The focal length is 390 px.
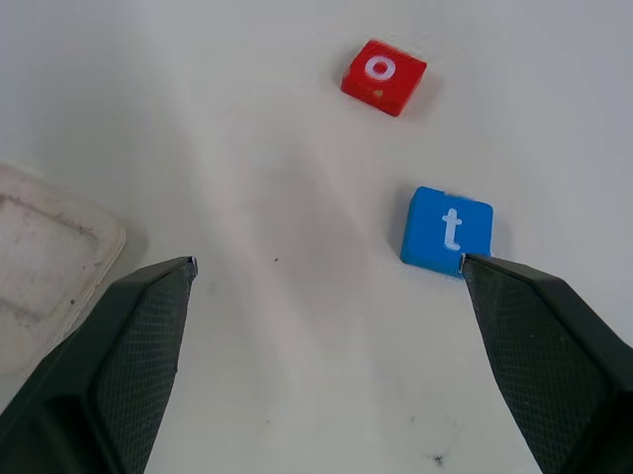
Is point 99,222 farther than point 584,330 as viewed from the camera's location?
Yes

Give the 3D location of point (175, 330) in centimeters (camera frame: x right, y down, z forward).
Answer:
(-3.1, 2.1, 8.9)

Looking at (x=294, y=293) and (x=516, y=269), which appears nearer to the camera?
(x=516, y=269)

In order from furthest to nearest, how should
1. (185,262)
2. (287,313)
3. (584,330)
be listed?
1. (287,313)
2. (185,262)
3. (584,330)

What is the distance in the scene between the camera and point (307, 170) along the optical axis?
0.17m

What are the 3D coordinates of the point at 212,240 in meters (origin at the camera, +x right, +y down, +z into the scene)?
(-0.039, 0.002, 0.156)

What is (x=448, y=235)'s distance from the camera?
0.488ft

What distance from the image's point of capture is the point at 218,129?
179 millimetres

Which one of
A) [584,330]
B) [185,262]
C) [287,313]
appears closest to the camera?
[584,330]

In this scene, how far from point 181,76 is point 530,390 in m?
0.19

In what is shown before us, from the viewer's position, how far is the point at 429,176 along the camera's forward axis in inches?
6.47

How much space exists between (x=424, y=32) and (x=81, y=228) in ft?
0.61

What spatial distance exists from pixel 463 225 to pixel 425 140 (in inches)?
1.75

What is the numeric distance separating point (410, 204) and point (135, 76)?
0.486 ft

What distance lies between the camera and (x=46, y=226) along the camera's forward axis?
0.516 ft

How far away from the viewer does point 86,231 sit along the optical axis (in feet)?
0.51

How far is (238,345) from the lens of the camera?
5.42 inches

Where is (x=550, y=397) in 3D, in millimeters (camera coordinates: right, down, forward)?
(42, 28, 68)

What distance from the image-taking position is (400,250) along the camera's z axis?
6.00 inches

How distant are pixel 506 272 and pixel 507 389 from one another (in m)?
0.03

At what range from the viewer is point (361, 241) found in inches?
6.08

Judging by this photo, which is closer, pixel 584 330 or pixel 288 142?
pixel 584 330

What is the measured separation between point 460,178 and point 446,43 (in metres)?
0.08
